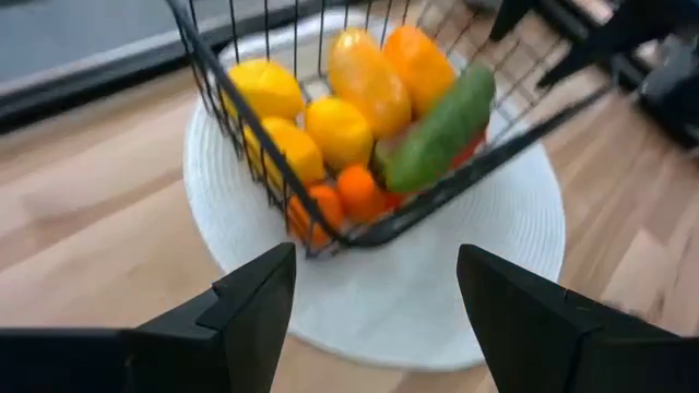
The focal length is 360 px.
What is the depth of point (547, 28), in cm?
53.3
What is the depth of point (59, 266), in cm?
22.6
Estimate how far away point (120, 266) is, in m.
0.237
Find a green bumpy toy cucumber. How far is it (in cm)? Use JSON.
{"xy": [418, 163], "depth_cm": 25.5}
